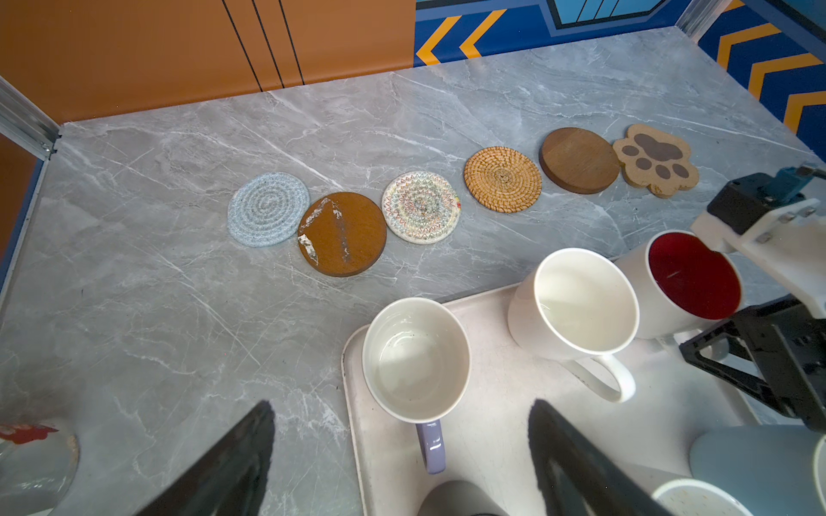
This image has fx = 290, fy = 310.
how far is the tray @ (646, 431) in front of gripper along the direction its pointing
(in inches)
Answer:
4.6 inches
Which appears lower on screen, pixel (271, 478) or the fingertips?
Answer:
pixel (271, 478)
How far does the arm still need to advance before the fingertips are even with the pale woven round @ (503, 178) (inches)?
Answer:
13.6 inches
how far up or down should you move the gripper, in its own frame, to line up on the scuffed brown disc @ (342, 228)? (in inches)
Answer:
2.0 inches down
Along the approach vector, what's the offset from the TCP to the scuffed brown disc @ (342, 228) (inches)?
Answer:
10.9 inches
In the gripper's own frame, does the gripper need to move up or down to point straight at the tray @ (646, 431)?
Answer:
down
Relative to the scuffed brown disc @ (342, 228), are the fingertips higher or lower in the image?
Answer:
lower
